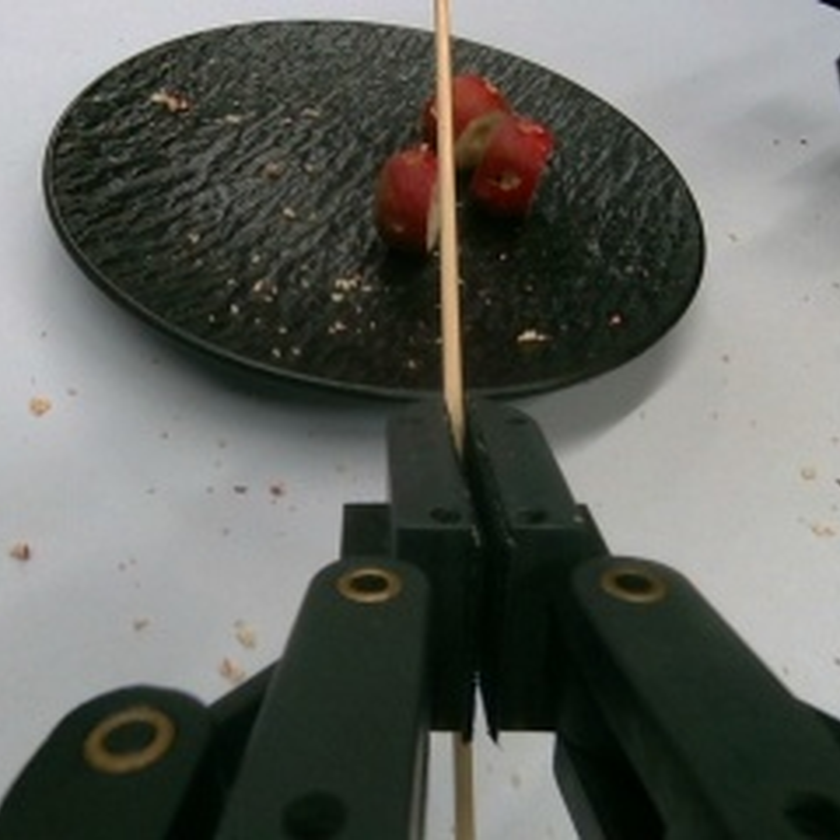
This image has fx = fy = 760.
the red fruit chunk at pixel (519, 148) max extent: 29mm
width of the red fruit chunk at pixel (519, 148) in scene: 19mm
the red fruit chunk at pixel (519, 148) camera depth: 237mm
